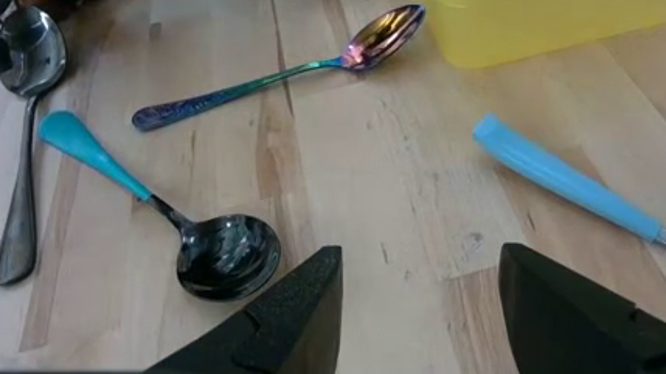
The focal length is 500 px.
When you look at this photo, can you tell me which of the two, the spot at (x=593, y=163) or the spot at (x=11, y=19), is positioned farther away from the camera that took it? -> The more distant is the spot at (x=11, y=19).
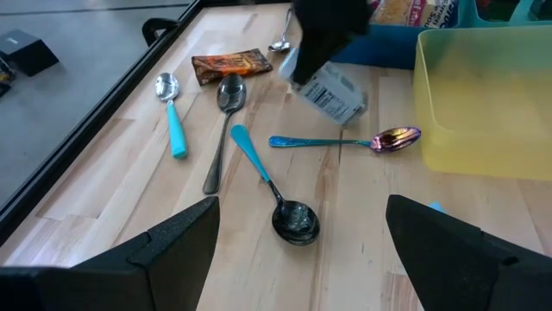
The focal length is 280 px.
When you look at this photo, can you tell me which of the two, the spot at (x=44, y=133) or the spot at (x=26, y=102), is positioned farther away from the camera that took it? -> The more distant is the spot at (x=26, y=102).
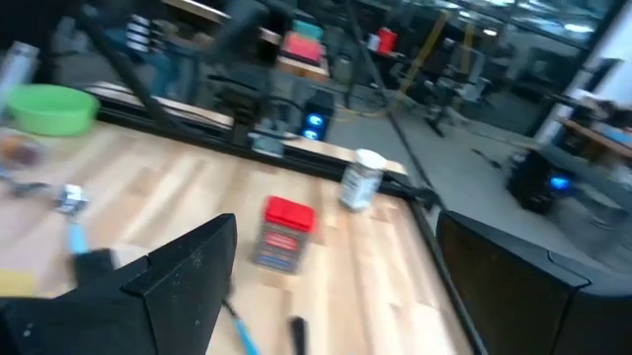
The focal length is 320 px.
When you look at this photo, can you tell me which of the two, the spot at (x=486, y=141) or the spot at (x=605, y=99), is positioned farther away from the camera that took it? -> The more distant is the spot at (x=486, y=141).
